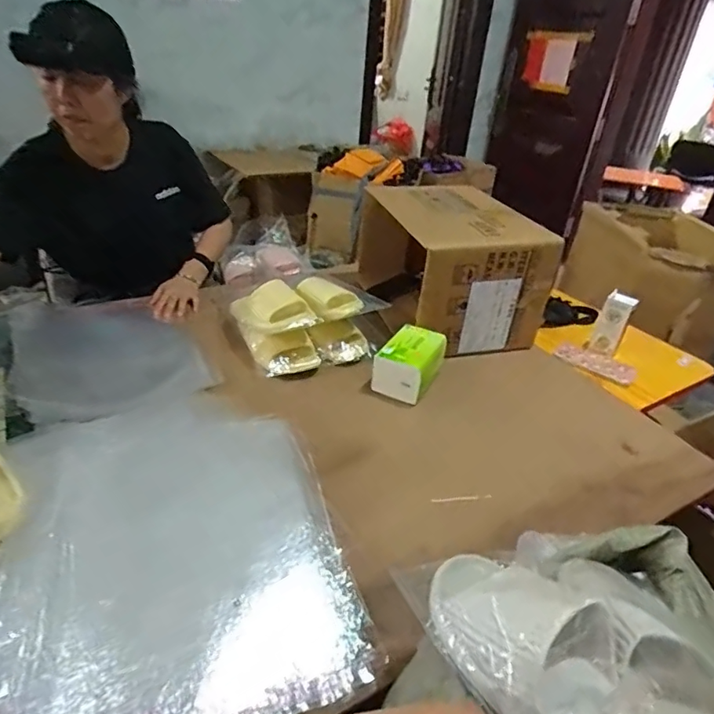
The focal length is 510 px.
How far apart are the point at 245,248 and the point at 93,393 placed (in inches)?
31.51

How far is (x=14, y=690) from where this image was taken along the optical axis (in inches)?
17.30

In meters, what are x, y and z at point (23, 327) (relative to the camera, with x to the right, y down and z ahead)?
(-0.630, -0.056, 0.960)

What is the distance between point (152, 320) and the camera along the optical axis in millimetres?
1030

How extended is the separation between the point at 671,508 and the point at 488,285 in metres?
0.456

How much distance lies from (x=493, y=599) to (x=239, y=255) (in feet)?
3.991

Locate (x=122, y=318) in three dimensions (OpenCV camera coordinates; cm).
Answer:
(-47.2, -7.8, 102.3)

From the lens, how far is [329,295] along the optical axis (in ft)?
3.142

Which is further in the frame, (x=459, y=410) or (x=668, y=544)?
(x=459, y=410)

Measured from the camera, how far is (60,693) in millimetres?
447

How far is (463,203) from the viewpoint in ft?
3.743

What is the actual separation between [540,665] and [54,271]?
140.7 centimetres

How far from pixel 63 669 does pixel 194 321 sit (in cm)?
70.8

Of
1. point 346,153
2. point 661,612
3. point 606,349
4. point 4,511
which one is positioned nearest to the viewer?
point 661,612

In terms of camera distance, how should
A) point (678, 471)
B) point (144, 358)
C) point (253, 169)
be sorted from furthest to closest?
point (253, 169) → point (144, 358) → point (678, 471)

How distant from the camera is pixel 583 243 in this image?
6.059 feet

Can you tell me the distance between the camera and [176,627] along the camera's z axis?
20.34 inches

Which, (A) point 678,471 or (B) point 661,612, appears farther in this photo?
(A) point 678,471

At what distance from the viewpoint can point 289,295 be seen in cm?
91.7

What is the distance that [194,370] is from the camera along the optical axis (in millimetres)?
872

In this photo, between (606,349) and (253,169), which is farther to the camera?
(253,169)

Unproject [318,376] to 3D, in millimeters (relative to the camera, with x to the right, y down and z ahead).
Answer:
(-71, 35, 928)

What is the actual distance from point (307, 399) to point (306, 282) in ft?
0.716
